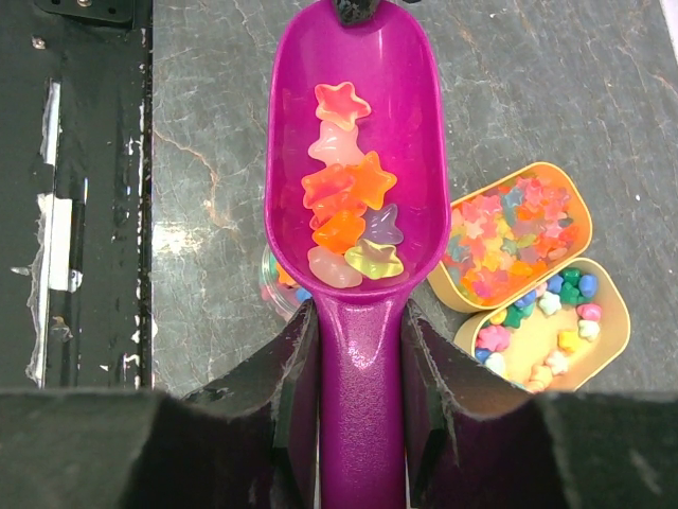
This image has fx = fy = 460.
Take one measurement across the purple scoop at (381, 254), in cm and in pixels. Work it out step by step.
Real size ≈ 4.9 cm
Opposite edges: (275, 254), (441, 254)
Apparent size = 441 - 275 = 166 px
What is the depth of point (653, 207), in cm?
57.3
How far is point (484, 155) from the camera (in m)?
0.497
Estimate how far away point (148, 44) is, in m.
0.397
